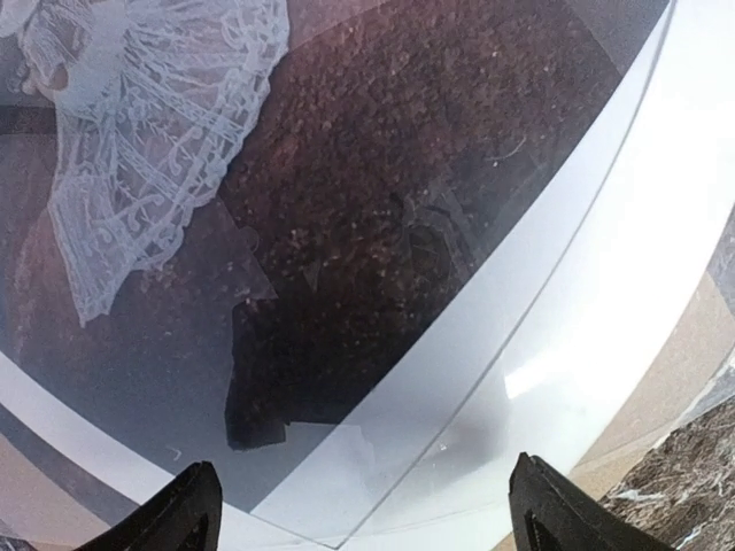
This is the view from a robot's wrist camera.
[request] Has point x=91, y=348 got more than 7in of space between it and the camera?
[reply] no
[request] what depth is point x=120, y=487 at
[reply] Roughly 4.4in from the viewpoint.
[request] How far does point x=351, y=44 lie from the point of view of this shot?
[reply] Around 3.2in.
[request] Give me the range from the camera to point x=131, y=344.
[reply] It's roughly 3.8in from the lens.
[request] Along the viewing direction, how far away is point x=664, y=497?
[reply] The camera is 4.7in from point x=664, y=497.
